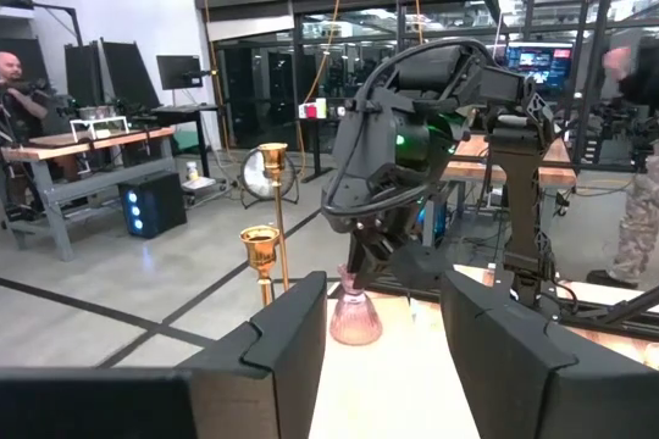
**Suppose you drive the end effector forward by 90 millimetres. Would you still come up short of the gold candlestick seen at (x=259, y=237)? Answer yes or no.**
Yes

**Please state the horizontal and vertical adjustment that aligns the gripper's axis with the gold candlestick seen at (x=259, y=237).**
Move 3.3 inches to the left and 2.5 inches down.

